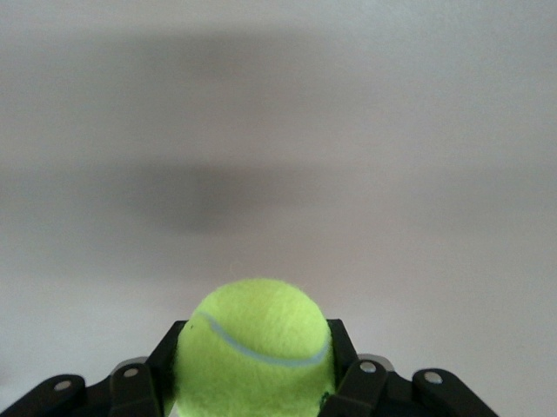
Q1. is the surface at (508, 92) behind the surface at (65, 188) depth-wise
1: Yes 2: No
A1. 2

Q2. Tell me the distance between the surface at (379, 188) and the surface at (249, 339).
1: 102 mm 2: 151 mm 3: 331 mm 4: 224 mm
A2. 4

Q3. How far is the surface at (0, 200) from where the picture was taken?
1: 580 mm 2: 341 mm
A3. 2

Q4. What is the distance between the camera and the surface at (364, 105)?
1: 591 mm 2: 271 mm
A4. 2

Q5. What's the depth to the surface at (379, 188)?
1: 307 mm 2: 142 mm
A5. 1

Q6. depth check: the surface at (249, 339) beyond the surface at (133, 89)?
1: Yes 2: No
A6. 2

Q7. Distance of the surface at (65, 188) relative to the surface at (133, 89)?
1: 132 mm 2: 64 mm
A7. 1

